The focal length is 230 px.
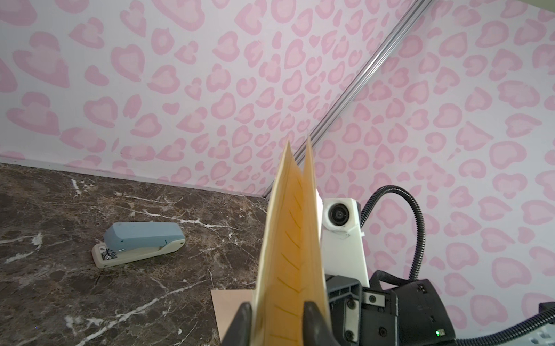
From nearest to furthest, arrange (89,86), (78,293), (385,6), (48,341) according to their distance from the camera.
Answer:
(48,341) → (78,293) → (89,86) → (385,6)

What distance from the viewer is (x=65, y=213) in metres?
0.40

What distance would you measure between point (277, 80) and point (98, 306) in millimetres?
608

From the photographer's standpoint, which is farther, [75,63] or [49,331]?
[75,63]

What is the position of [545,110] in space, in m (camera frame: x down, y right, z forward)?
(-0.145, 0.673, 0.595)

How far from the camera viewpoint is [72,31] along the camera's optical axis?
1.245ft

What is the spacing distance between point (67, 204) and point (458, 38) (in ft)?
3.50

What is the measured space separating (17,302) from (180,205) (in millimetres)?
334

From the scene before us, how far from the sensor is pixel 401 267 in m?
0.71

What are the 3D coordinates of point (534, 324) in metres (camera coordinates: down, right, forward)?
(0.150, 0.272, 0.243)

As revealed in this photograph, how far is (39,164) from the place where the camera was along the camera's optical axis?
0.44 m

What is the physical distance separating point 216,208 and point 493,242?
0.76 metres

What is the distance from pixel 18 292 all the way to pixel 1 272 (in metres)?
0.03

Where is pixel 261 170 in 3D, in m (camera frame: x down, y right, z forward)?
(-0.006, -0.062, 0.893)

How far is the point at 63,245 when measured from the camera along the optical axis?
36.4 cm

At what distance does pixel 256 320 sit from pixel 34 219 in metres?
0.47

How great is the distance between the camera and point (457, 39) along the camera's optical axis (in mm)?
723

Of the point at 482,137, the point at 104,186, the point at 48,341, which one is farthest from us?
the point at 482,137

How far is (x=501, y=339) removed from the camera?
24.7cm

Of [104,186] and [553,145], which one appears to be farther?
[553,145]

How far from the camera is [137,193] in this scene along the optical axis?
54.1 centimetres

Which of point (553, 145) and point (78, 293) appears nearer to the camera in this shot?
point (78, 293)

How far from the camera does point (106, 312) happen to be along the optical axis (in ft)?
1.10
